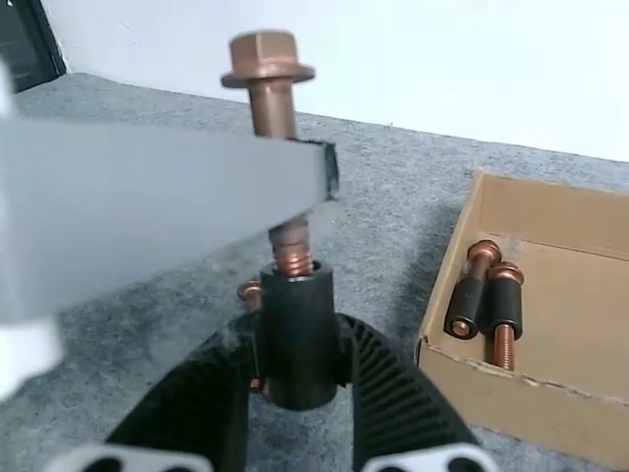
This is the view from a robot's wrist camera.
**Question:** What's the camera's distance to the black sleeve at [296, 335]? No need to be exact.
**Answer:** The black sleeve at [296, 335] sits about 4 inches away.

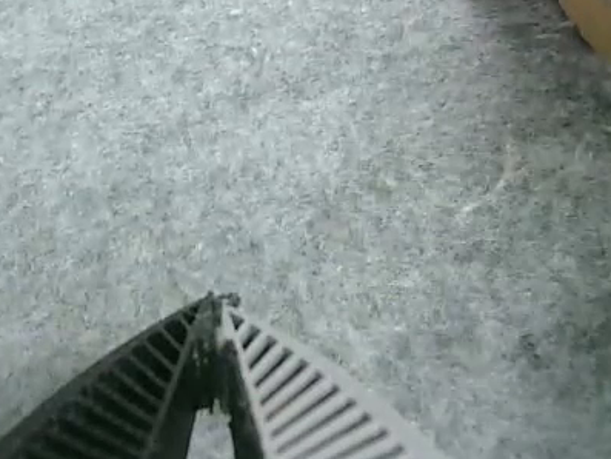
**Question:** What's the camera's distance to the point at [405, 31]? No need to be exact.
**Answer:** The point at [405, 31] sits about 11 inches away.

